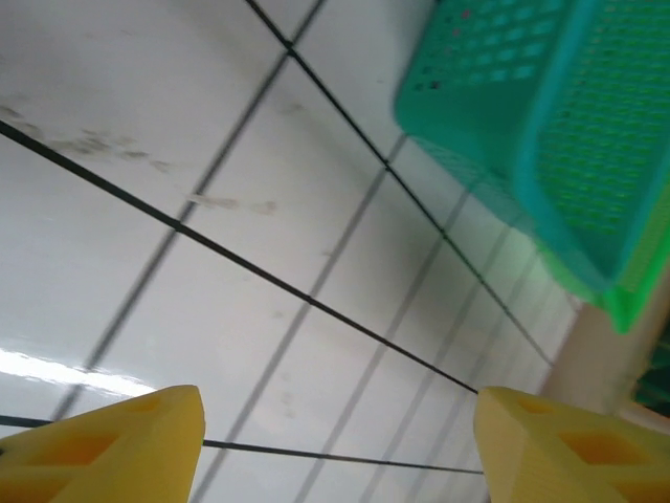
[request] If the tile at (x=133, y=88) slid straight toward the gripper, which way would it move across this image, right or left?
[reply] Right.
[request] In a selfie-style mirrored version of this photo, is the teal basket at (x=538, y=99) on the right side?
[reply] No.
